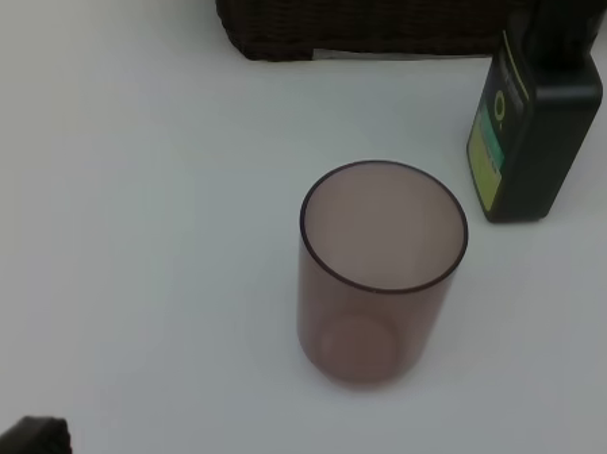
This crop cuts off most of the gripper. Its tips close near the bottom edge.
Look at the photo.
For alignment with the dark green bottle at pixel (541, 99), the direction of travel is right.
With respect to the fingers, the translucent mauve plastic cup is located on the right.
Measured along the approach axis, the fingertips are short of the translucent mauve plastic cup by 25.3 cm.
